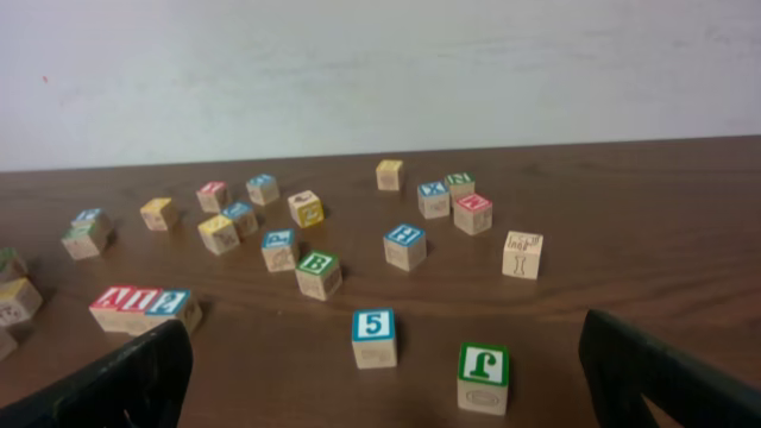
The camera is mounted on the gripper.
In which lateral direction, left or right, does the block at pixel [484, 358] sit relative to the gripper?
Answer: Right.
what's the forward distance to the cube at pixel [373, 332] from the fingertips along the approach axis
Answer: Approx. 14.2 cm.
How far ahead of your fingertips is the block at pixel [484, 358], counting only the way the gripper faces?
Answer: Approx. 11.3 cm.
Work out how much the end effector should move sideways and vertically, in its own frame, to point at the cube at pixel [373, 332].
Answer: Left 0.3 cm; down 12.0 cm.
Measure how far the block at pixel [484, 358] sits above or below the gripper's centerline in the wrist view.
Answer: Down 11.5 cm.
